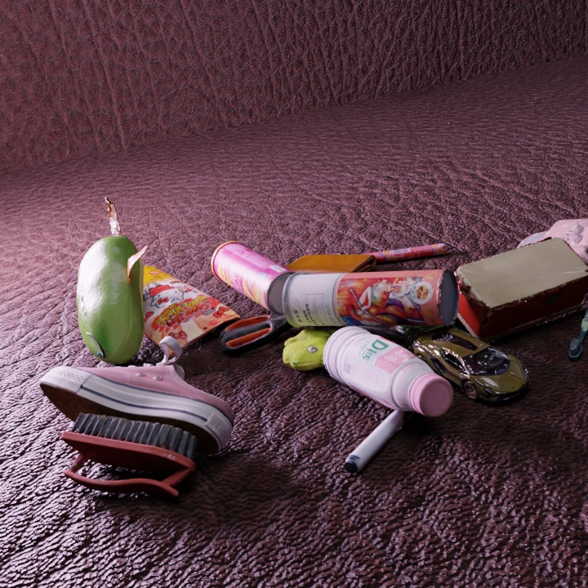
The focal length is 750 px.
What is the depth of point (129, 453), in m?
0.721
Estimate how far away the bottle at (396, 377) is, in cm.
79.7
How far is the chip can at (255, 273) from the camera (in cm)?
115.4
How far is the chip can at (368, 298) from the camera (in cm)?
93.4
